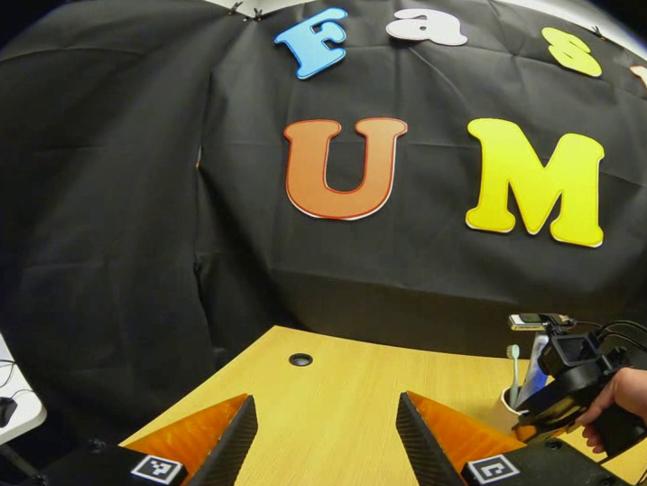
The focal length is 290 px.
**Find the real distance, not the image one, between the surface at <375, 303> and the surface at <411, 201>.
A: 0.256 metres
B: 0.070 metres
C: 0.134 metres**
A

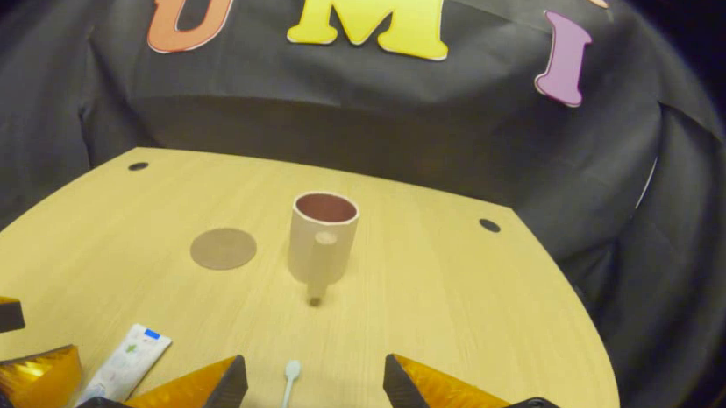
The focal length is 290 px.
**Find the real distance, not the image one, between the surface at <228, 259> and the surface at <447, 80>.
A: 0.590 metres
B: 0.878 metres**
A

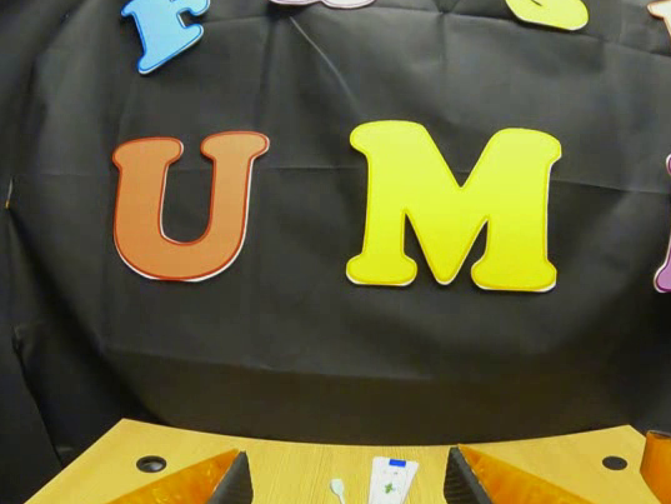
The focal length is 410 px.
**Find the real distance, not the image one, between the surface at <240, 408> and the surface at <105, 131>.
A: 0.611 metres
B: 1.321 metres**
A

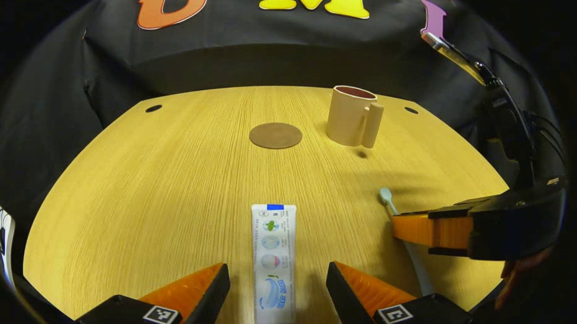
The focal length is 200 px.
**Find the real distance, not the image one, between the surface at <392, 120> and the surface at <446, 131>.
A: 0.226 metres
B: 0.160 metres
C: 0.321 metres**
A

